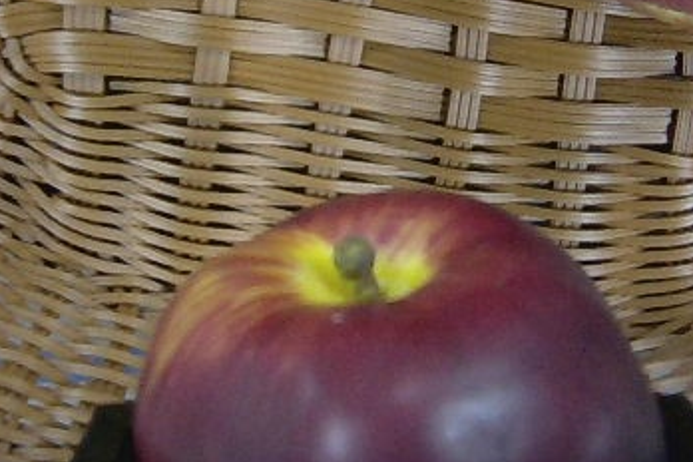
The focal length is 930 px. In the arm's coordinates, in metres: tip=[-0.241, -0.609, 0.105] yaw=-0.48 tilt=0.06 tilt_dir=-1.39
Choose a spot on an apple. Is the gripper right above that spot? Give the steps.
Apple: pixel (391, 387)
Where the gripper would land: (348, 250)
Gap right in the picture ≈ -0.003 m
Gap up in the picture ≈ 0.025 m, ignoring height (the point only appears below the landing spot because of the viewpoint)
Picture right, in the arm's axes = (cos(yaw), sin(yaw)) = (cos(-0.48), sin(-0.48)) = (0.887, -0.462)
Picture up, in the arm's axes = (-sin(yaw), cos(yaw)) = (0.462, 0.887)
Move = gap right * picture right + gap up * picture up = -0.003 * (0.887, -0.462) + 0.025 * (0.462, 0.887) = (0.009, 0.024) m
New position = tip + move = (-0.241, -0.609) + (0.009, 0.024) = (-0.232, -0.585) m
Length of the move = sqrt(0.009^2 + 0.024^2) = 0.026 m
Lined up (within 0.02 m)? 0.026 >= 0.02, so no
